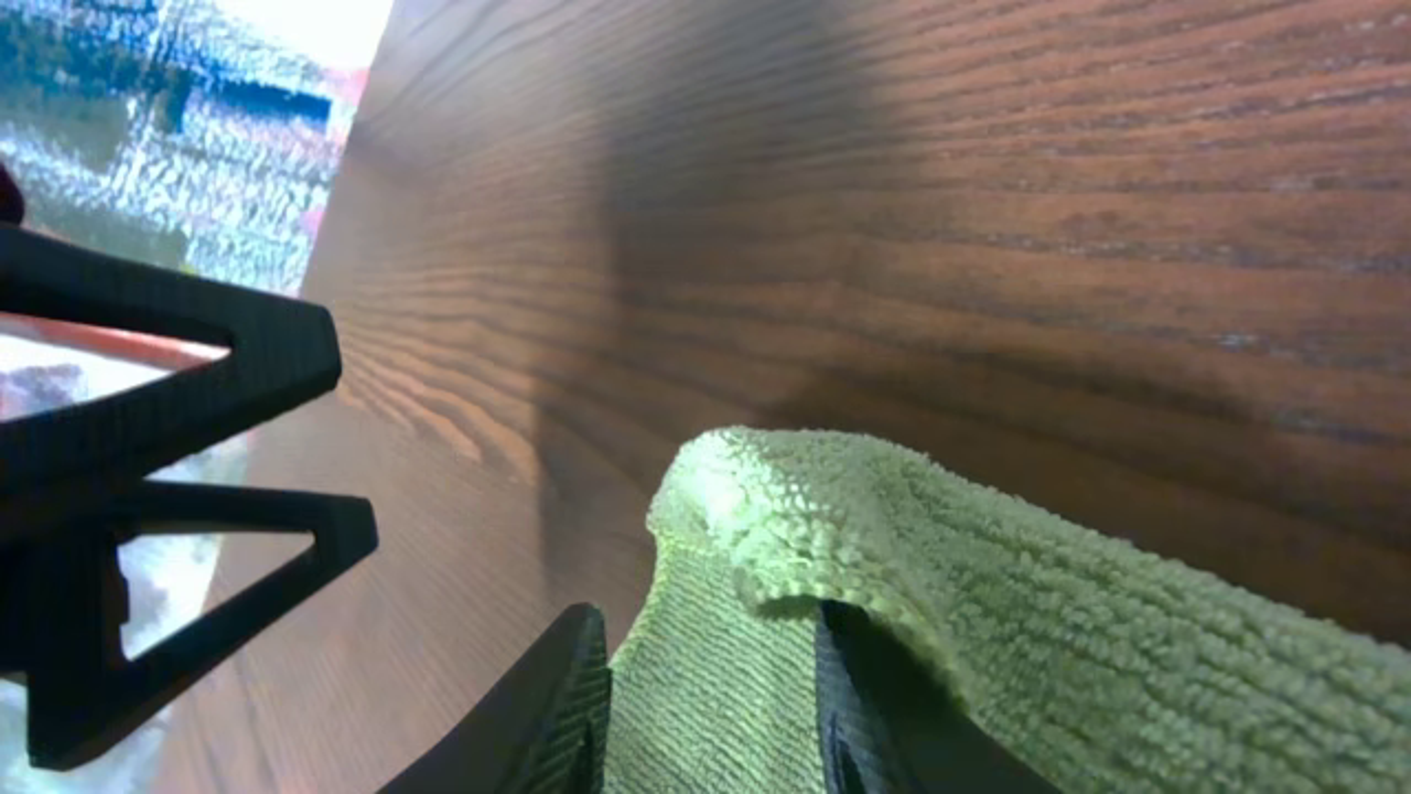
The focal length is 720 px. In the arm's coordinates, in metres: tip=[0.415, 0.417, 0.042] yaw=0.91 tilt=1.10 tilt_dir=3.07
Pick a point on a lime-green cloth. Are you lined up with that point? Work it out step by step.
Lime-green cloth: at (1154, 682)
Spot straight below the gripper: (907, 667)
Offset right in the image ≈ 0.042 m
Offset up in the image ≈ -0.003 m
Image right, in the arm's axes = (cos(yaw), sin(yaw)) = (cos(0.91), sin(0.91)) = (0.614, 0.790)
Image up, in the arm's axes = (-sin(yaw), cos(yaw)) = (-0.790, 0.614)
Move = offset right × image right + offset up × image up = 0.042 × (0.614, 0.790) + (-0.003) × (-0.790, 0.614) = (0.028, 0.031) m
Target = tip + move = (0.415, 0.417) + (0.028, 0.031) = (0.443, 0.448) m
Distance to move = √(0.028² + 0.031²) = 0.042 m
Lined up (within 0.02 m)? 0.042 ≥ 0.02, so no
